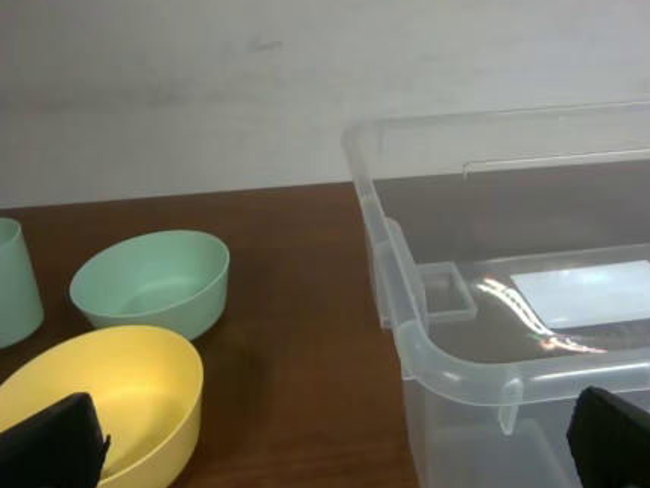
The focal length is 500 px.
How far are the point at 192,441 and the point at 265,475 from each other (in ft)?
0.14

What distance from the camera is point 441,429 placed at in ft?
0.62

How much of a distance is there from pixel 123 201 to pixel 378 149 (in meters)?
0.38

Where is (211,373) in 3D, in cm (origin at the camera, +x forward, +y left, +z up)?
(34.6, 7.8, -9.0)

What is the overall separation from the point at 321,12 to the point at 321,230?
0.772 ft

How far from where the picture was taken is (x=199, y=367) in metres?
0.28

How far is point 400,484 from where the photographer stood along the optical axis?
263mm

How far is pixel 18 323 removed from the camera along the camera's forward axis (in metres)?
0.39

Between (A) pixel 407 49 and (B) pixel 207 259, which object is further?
(A) pixel 407 49

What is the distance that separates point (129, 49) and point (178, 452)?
0.45 m

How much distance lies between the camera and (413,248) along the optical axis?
0.43 meters

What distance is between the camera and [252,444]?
0.29 m

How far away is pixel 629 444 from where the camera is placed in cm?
7.6

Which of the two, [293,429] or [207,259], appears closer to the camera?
[293,429]

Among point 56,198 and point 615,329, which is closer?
point 615,329

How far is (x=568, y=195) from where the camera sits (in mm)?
408

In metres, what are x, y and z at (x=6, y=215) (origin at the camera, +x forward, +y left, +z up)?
(0.612, 0.388, 0.035)

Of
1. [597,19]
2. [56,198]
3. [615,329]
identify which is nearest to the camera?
[615,329]

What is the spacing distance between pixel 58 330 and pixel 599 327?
416 millimetres

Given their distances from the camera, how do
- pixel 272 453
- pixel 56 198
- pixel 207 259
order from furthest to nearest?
1. pixel 56 198
2. pixel 207 259
3. pixel 272 453

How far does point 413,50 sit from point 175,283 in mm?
362

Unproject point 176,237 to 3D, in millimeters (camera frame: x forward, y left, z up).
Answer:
(430, 127, 5)

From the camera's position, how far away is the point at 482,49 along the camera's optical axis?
554 mm
